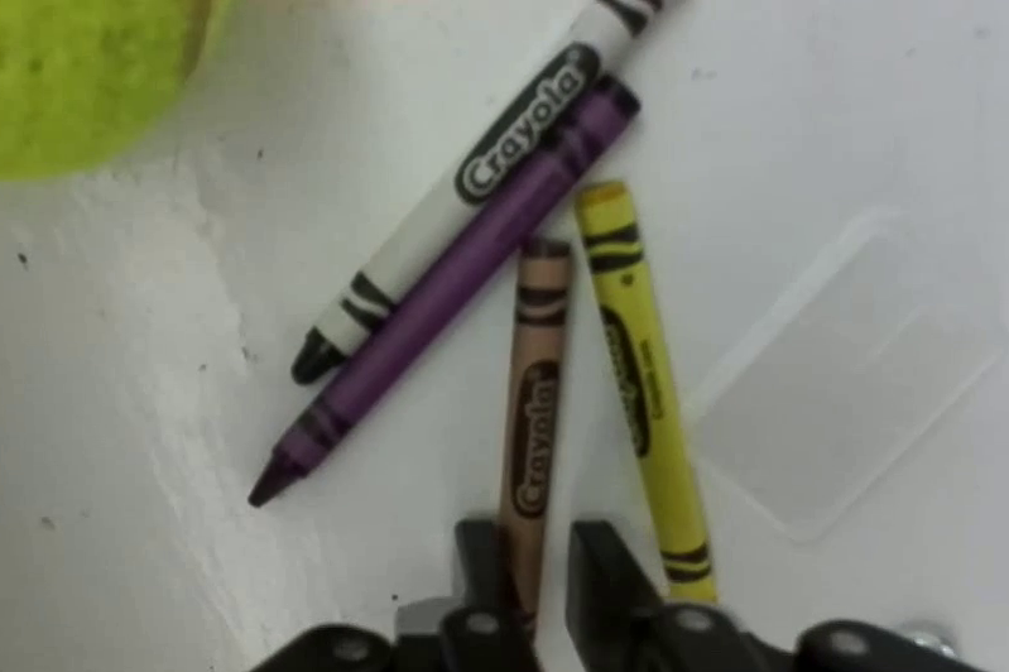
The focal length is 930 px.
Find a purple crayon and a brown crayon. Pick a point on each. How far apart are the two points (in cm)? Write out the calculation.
Purple crayon: pixel (600, 115), depth ≈ 14.1 cm
Brown crayon: pixel (544, 254), depth ≈ 14.9 cm
Offset across the image ≈ 2.1 cm
Depth offset = 14.9 − 14.1 = 0.8 cm
Total distance = √(offset across the image² + depth offset²) = √(2.1² + 0.8²) = 2.2 cm
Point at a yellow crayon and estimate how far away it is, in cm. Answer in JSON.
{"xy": [605, 210], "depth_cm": 14.7}
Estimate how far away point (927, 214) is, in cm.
15.3
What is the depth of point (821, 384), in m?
0.162
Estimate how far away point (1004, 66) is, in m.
0.146
